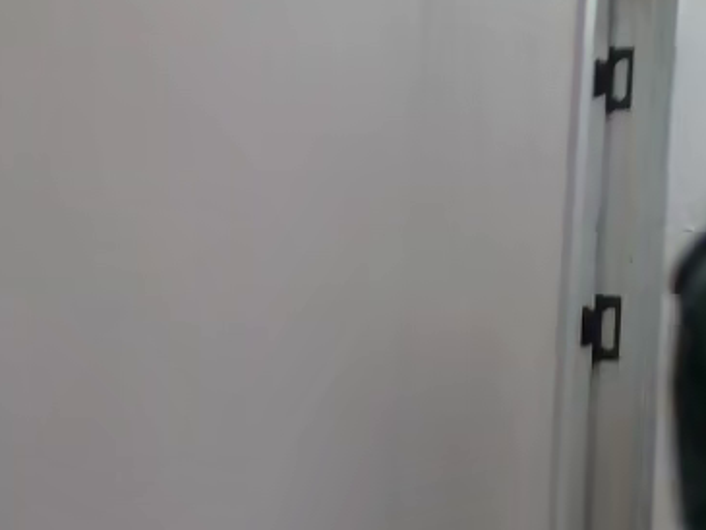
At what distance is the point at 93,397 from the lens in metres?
0.518

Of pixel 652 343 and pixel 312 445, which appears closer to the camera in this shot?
pixel 312 445

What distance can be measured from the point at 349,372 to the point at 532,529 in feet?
1.873

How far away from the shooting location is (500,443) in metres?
1.131

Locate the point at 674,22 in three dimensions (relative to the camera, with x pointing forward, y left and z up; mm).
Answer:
(2020, -550, 416)

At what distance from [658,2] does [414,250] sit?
1303 mm

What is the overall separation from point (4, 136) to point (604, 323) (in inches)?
66.78

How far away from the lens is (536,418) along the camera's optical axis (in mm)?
1259

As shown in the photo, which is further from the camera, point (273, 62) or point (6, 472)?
point (273, 62)

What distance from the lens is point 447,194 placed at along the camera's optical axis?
3.089ft

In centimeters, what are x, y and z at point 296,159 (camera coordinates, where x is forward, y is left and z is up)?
(69.1, 3.3, 6.2)

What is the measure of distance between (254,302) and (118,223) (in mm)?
137

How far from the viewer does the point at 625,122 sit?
2041 mm

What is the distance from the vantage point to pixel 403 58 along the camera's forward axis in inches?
32.83

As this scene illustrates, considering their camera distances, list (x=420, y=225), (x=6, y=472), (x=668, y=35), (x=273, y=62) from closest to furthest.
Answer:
(x=6, y=472), (x=273, y=62), (x=420, y=225), (x=668, y=35)

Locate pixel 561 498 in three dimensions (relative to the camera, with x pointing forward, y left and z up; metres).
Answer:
(1.335, -0.237, -0.265)

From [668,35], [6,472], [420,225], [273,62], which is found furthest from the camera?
[668,35]

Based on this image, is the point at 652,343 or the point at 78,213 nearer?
the point at 78,213

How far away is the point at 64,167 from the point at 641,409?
168.0cm

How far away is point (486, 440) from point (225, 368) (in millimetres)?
511

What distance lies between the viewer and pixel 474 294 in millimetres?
1030

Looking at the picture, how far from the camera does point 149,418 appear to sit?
0.560 m

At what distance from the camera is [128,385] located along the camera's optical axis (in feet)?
1.777
